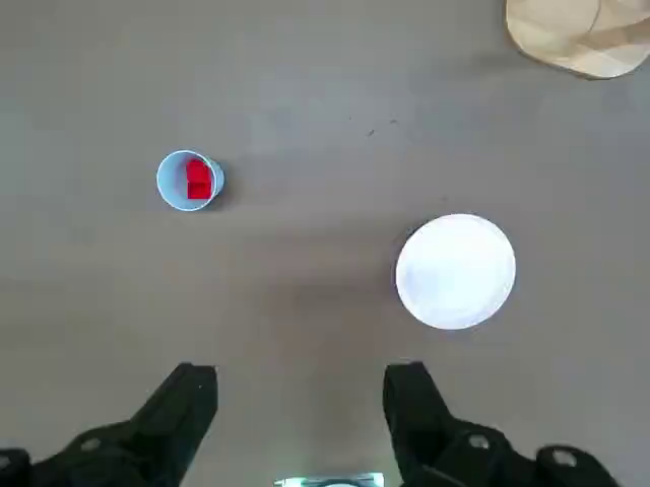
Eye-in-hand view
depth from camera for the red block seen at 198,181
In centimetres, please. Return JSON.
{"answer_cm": 55.6}
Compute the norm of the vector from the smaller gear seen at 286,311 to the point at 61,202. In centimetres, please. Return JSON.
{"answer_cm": null}
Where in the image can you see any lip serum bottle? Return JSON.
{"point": null}
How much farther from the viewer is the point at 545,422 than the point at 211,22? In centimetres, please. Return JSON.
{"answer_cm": 15.3}
